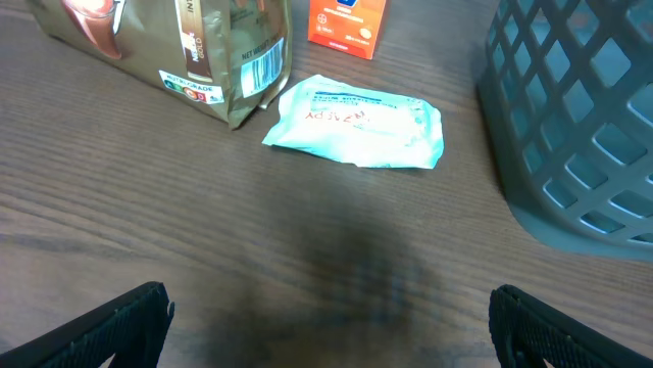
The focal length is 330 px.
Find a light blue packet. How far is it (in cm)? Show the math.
Pixel: (368, 128)
Edges: (279, 106), (443, 145)
Size in pixels = sqrt((443 - 279)^2 + (145 - 106)^2) = 169 px
Actual size ≈ 12.7 cm
Distance from the camera = focal length * actual size / size in pixels = 330 * 12.7 / 169 = 24.8 cm
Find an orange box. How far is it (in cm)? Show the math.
Pixel: (343, 19)
Edges: (309, 24), (379, 29)
Size in pixels = sqrt((379 - 309)^2 + (29 - 24)^2) = 70 px
Actual size ≈ 6.6 cm
Distance from the camera = focal length * actual size / size in pixels = 330 * 6.6 / 70 = 31.1 cm
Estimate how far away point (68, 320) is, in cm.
17.1
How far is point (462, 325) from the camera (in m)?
0.19
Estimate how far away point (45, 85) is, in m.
0.26
